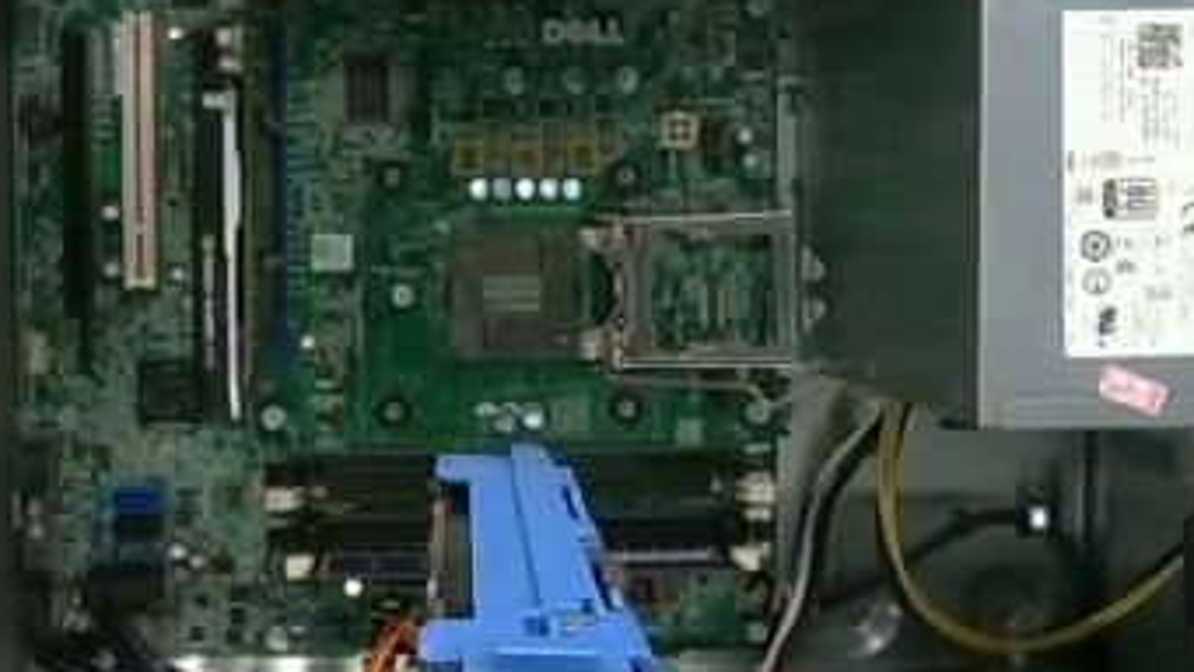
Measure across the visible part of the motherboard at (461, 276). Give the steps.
Actual size ≈ 24.6 cm
Edge pixels: (19, 276), (800, 276)
Size in pixels = 800 − 19 = 781 px
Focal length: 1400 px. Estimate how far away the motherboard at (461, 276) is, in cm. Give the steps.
Depth = focal length × actual size ÷ size in pixels = 1400 × 24.6 ÷ 781 = 44.1 cm
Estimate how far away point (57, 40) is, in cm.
44.1
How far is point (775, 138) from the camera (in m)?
0.448
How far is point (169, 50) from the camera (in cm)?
43.9
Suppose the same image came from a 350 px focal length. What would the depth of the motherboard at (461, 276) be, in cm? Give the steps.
Depth = focal length × actual size ÷ size in pixels = 350 × 24.6 ÷ 781 = 11.0 cm
